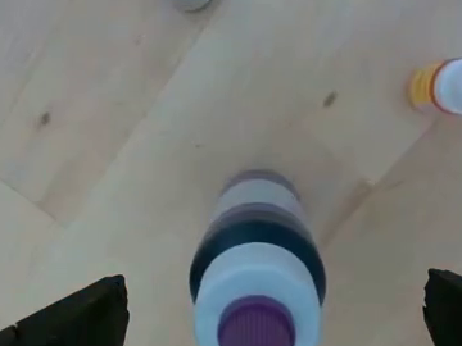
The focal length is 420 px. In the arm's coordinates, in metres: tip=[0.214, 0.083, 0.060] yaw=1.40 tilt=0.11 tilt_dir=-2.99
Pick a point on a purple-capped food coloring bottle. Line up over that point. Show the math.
Purple-capped food coloring bottle: pixel (257, 297)
Going straight down, the gripper lands at: (272, 282)
Gap right in the picture ≈ -0.005 m
Gap up in the picture ≈ 0.010 m, ignoring height (the point only appears below the landing spot because of the viewpoint)
Picture right, in the arm's axes = (cos(yaw), sin(yaw)) = (cos(1.40), sin(1.40)) = (0.170, 0.985)
Picture up, in the arm's axes = (-sin(yaw), cos(yaw)) = (-0.985, 0.170)
Move = gap right × picture right + gap up × picture up = -0.005 × (0.170, 0.985) + 0.010 × (-0.985, 0.170) = (-0.011, -0.003) m
New position = tip + move = (0.214, 0.083) + (-0.011, -0.003) = (0.203, 0.080) m
Distance to move = √((-0.011)² + (-0.003)²) = 0.011 m
Lined up before moving (within 0.02 m)? 0.011 < 0.02, so yes
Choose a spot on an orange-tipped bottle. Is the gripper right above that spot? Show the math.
Orange-tipped bottle: pixel (458, 86)
Going straight down, the gripper lands at: (272, 282)
Gap right in the picture ≈ 0.056 m
Gap up in the picture ≈ 0.051 m
Picture right, in the arm's axes = (cos(yaw), sin(yaw)) = (cos(1.40), sin(1.40)) = (0.170, 0.985)
Picture up, in the arm's axes = (-sin(yaw), cos(yaw)) = (-0.985, 0.170)
Move = gap right × picture right + gap up × picture up = 0.056 × (0.170, 0.985) + 0.051 × (-0.985, 0.170) = (-0.041, 0.064) m
New position = tip + move = (0.214, 0.083) + (-0.041, 0.064) = (0.173, 0.147) m
Distance to move = √((-0.041)² + 0.064²) = 0.076 m
Lined up (within 0.02 m)? 0.076 ≥ 0.02, so no
